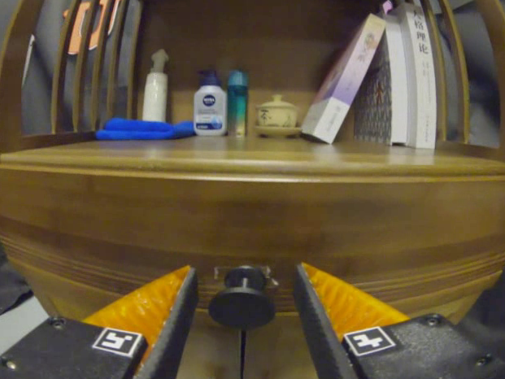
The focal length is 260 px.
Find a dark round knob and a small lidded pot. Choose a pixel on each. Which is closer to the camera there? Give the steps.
Dark round knob: pixel (243, 300), depth ≈ 11.7 cm
Small lidded pot: pixel (276, 111), depth ≈ 41.8 cm
Depths: 11.7 < 41.8
Closer: dark round knob
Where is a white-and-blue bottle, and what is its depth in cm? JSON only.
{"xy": [210, 104], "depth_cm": 45.8}
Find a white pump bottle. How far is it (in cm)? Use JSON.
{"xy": [154, 89], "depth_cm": 45.5}
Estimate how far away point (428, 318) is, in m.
0.061
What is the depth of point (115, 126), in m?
0.375
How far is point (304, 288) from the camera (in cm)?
11.7
